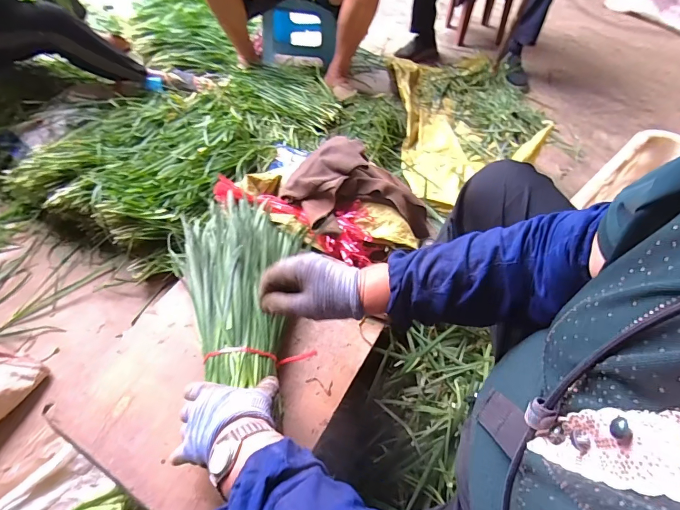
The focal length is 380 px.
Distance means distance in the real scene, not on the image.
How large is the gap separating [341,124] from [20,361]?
1.07m

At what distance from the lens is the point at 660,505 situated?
16.7 centimetres

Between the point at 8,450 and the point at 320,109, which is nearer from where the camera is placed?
the point at 8,450

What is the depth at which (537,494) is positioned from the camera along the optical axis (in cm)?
21.6

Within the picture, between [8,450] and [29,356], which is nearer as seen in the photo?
[8,450]

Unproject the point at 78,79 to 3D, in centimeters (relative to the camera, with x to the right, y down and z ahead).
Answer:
(-89.4, -60.0, 132.0)

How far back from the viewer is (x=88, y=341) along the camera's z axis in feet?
2.89

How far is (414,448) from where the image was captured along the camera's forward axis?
0.65 m

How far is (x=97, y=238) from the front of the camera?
102.6 cm

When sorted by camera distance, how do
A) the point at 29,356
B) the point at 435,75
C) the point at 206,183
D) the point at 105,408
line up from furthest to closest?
1. the point at 435,75
2. the point at 206,183
3. the point at 29,356
4. the point at 105,408

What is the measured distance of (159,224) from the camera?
95.7 centimetres

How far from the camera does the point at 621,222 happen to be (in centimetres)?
26.5

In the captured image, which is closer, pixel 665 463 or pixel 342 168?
pixel 665 463

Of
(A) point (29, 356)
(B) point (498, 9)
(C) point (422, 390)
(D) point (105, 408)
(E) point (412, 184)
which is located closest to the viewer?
(D) point (105, 408)

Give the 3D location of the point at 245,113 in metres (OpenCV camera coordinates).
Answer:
(-0.329, -0.493, 1.331)

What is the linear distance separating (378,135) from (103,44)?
90.8 cm

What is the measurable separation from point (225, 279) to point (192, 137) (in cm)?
76.4

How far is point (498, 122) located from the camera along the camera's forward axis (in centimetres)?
139.7

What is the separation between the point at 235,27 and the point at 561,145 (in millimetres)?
1276

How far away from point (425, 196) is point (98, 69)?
3.779 feet

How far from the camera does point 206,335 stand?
540 millimetres

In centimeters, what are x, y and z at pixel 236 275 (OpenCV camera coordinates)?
(-15.6, 3.1, 57.7)

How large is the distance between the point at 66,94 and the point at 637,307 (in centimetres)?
152.2
